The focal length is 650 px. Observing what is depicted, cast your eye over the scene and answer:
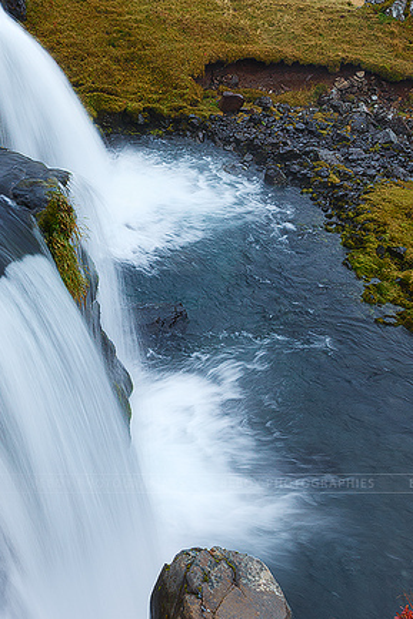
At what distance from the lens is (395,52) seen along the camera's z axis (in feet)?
122

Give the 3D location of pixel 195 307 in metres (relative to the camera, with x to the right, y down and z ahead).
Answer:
(-0.43, -0.18, 19.99)

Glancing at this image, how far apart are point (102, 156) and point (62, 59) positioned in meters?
10.4

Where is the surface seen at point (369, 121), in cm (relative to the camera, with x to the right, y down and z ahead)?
(759, -908, 3139)

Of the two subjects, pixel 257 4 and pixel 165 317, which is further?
pixel 257 4

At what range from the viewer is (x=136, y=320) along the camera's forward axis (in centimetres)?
1900

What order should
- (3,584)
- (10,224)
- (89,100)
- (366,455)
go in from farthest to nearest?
(89,100) → (366,455) → (10,224) → (3,584)

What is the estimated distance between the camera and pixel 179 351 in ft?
60.1

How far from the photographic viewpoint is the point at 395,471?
607 inches

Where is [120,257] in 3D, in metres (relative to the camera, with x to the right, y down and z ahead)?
(-2.96, -1.85, 21.91)

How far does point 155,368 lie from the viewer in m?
17.7

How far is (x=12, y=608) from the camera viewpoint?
9.48 m

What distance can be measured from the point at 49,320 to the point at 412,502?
8359 mm

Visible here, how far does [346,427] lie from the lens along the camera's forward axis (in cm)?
1640

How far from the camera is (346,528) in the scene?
46.0 ft

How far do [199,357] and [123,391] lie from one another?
4390 millimetres

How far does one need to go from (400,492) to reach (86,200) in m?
11.4

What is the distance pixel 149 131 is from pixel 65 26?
11.6 meters

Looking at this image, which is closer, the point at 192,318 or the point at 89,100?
the point at 192,318

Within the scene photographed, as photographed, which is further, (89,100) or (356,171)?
(89,100)

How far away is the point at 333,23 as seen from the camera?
39.5 m

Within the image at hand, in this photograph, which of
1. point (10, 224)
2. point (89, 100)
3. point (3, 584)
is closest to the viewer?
point (3, 584)

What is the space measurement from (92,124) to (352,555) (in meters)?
22.3
